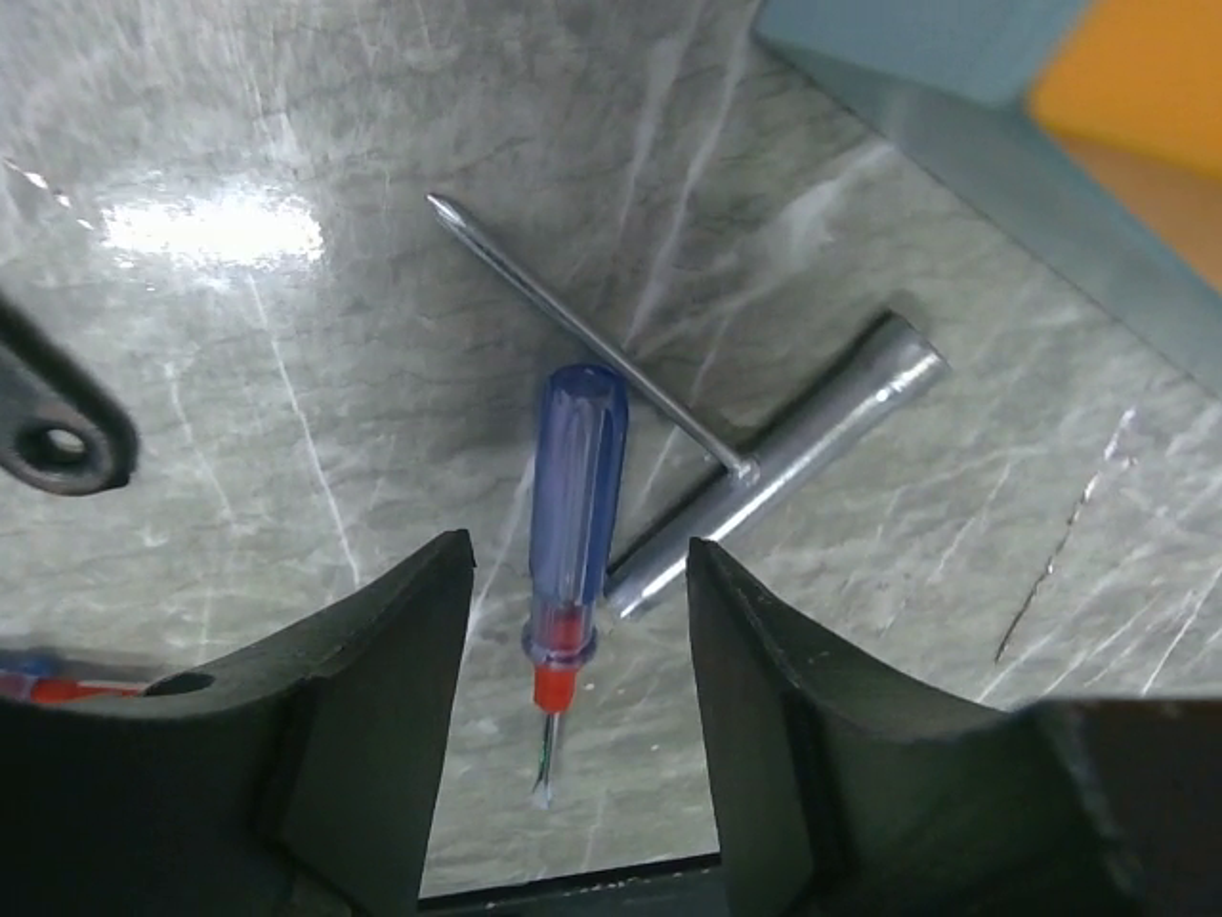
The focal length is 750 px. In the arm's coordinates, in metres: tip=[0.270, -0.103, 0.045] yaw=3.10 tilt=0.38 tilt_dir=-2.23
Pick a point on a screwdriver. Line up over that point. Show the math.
Screwdriver: pixel (583, 411)
Going straight down, the gripper lands at: (559, 483)
Offset right in the picture ≈ 0.006 m
Offset up in the picture ≈ 0.018 m
Picture right, in the arm's axes = (cos(yaw), sin(yaw)) = (cos(3.10), sin(3.10)) = (-0.999, 0.042)
Picture up, in the arm's axes = (-sin(yaw), cos(yaw)) = (-0.042, -0.999)
Move = offset right × picture right + offset up × picture up = 0.006 × (-0.999, 0.042) + 0.018 × (-0.042, -0.999) = (-0.007, -0.018) m
Goal = tip + move = (0.270, -0.103) + (-0.007, -0.018) = (0.263, -0.121) m
Distance to move = √((-0.007)² + (-0.018)²) = 0.019 m
Lined up before moving (within 0.02 m)? 0.019 < 0.02, so yes
